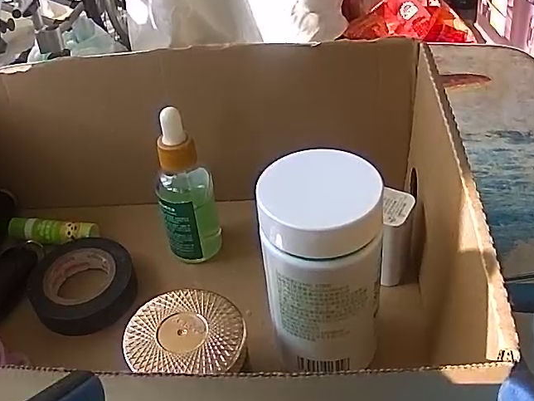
Query: Which direction, left or right from the camera's perspective, does the white jar travel if someone pushes it directly toward the green dropper bottle seen at (186, 195)?
Result: left
Query: Suppose the wrist-camera picture is spun 180 degrees. Of the white jar or the black tape roll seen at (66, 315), which ends up closer to the image's bottom?
Result: the white jar
Query: After a pan to centre the black tape roll that goes twice as far as needed, on which side of centre does the black tape roll end up, right or left?
Result: right
Query: If the picture were mirrored vertically, on which side of the green dropper bottle seen at (186, 195) would the white jar show up, right or left?
Result: right
Query: In image coordinates where y increases downward, which object has the smaller y value: the black tape roll or the white jar?
Result: the white jar
